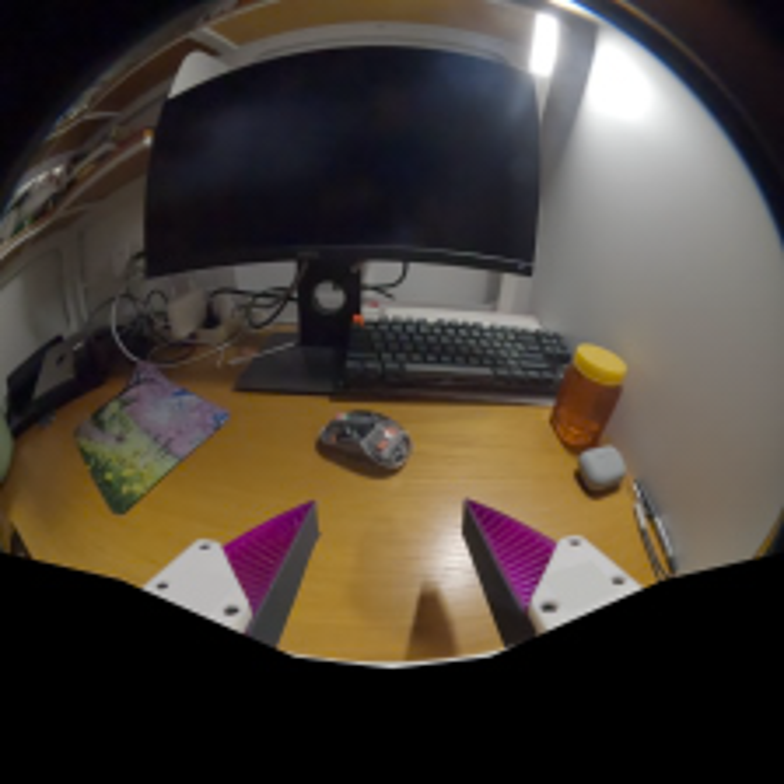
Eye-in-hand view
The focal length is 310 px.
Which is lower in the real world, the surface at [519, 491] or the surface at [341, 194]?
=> surface at [519, 491]
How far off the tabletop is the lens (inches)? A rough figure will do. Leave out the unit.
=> 9
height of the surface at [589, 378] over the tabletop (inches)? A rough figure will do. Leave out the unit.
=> 4
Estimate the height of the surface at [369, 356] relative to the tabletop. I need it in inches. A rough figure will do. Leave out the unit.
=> 2
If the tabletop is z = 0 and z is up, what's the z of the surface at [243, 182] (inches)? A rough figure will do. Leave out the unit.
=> 11
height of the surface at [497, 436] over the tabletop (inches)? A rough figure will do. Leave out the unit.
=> 0
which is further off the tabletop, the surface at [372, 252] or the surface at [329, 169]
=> surface at [329, 169]
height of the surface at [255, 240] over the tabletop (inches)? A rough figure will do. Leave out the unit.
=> 8
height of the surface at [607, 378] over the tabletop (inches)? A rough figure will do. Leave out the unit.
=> 4
